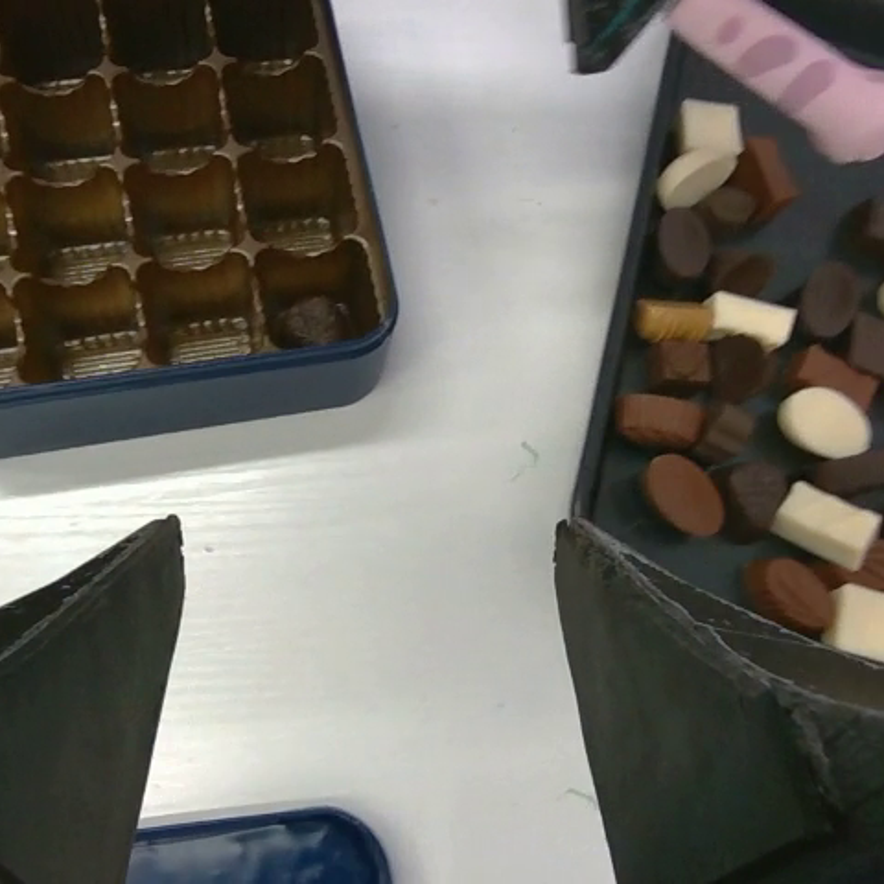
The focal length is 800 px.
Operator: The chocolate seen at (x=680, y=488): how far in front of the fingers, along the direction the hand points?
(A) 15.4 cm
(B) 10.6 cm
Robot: (B) 10.6 cm
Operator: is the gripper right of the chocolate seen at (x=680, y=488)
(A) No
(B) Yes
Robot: (A) No
